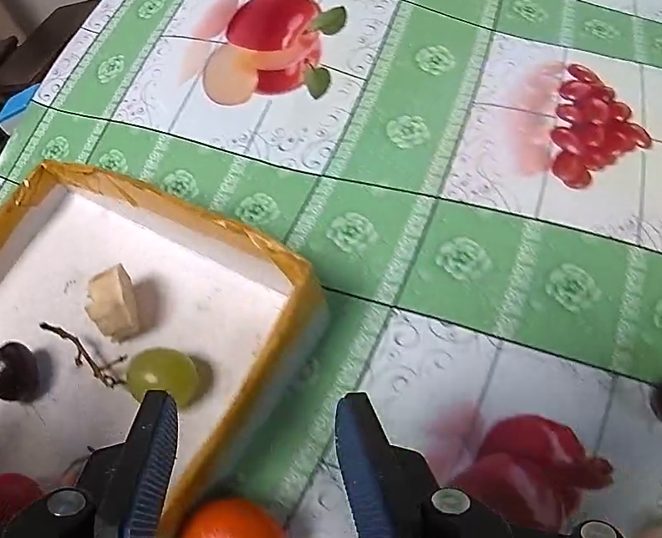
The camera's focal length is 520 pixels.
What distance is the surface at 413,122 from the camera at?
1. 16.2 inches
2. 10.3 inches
2.
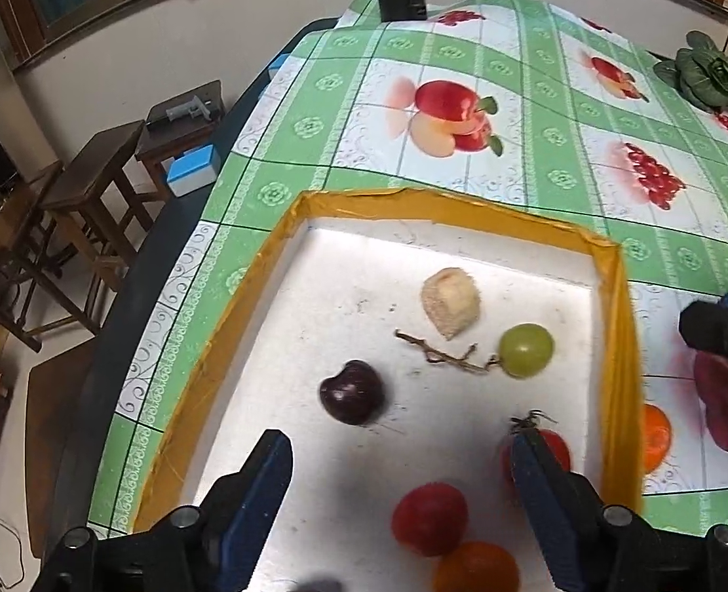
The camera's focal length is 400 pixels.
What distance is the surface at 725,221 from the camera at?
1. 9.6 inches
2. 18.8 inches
1.
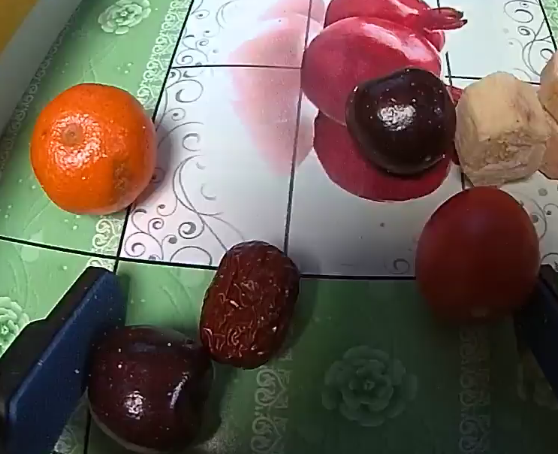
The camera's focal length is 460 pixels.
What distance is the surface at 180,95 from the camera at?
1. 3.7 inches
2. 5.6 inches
2.
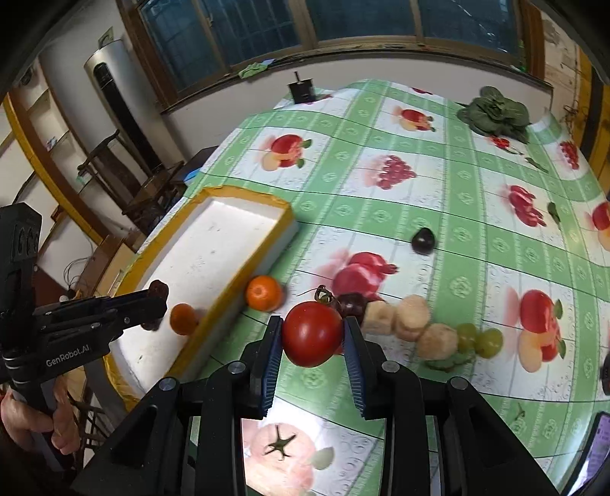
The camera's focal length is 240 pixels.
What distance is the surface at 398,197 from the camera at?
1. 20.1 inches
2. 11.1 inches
2.
